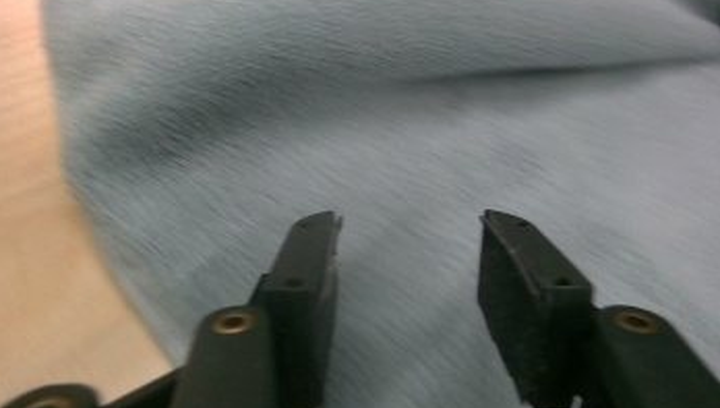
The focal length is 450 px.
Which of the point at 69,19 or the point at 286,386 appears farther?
the point at 69,19

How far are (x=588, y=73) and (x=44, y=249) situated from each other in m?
0.226

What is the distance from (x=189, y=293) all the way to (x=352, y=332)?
0.144 feet

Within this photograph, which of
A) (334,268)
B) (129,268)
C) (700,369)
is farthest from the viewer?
(129,268)

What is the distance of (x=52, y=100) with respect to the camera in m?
0.143

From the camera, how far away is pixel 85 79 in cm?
14.7

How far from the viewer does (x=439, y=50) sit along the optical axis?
0.181 m

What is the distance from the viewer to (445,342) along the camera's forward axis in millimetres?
117

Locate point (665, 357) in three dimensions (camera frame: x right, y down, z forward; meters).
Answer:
(0.043, 0.022, 0.062)

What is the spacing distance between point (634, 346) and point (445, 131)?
12.1 centimetres

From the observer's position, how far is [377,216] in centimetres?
14.8

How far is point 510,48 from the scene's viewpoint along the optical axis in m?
0.193

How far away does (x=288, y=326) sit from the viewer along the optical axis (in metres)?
0.072

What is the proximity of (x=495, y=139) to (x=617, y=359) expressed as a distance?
4.97 inches

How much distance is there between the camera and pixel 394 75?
0.570 ft

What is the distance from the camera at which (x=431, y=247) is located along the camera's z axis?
14.2cm

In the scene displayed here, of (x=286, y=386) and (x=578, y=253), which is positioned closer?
(x=286, y=386)

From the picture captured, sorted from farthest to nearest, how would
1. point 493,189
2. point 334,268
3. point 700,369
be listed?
1. point 493,189
2. point 334,268
3. point 700,369

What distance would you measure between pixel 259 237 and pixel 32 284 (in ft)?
0.189

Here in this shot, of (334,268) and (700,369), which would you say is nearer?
(700,369)

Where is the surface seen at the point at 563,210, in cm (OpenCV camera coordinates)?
(7.6, 0.2, 16.6)

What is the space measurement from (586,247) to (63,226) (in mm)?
167

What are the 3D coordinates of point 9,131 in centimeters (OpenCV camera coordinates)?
(-10.4, -2.1, 13.4)
